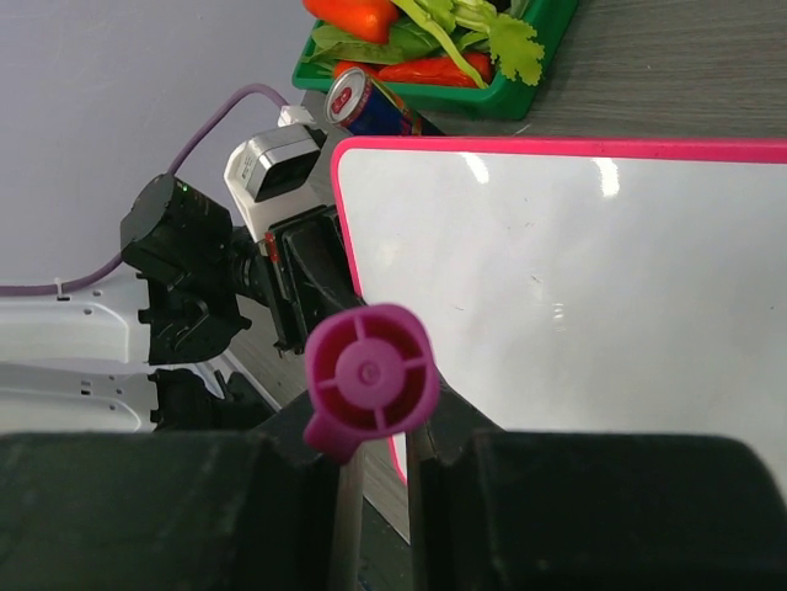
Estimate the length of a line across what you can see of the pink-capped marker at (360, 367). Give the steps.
Actual size ≈ 1.7 cm
Edges: (345, 312), (379, 437)
Size in pixels = sqrt((379 - 345)^2 + (437 - 312)^2) = 130 px
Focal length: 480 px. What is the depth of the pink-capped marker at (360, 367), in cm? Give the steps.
Distance = focal length * actual size / size in pixels = 480 * 1.7 / 130 = 6.3 cm
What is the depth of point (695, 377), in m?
0.195
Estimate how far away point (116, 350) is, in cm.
37.4
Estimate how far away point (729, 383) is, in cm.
18.4
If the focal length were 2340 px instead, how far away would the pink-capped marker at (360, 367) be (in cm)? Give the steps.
Distance = focal length * actual size / size in pixels = 2340 * 1.7 / 130 = 30.6 cm
